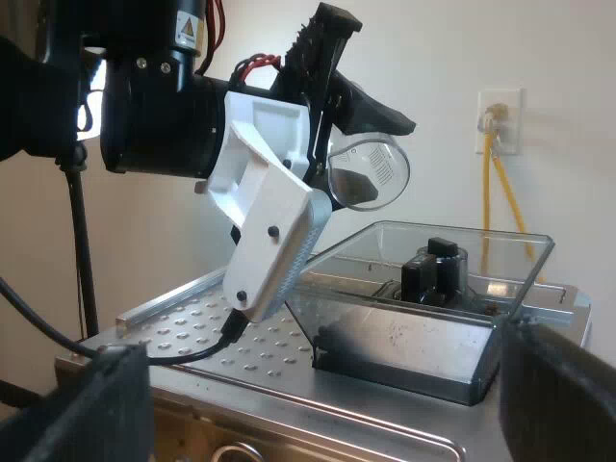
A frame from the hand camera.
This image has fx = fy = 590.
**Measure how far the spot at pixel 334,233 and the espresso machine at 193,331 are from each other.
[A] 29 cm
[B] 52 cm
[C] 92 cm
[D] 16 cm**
[C] 92 cm

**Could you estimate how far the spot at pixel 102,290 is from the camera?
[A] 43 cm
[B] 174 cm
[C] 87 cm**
[B] 174 cm

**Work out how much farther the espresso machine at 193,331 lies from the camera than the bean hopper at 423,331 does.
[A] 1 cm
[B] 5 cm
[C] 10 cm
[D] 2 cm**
[C] 10 cm

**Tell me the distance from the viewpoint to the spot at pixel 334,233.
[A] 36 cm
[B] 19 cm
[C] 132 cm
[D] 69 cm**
[C] 132 cm

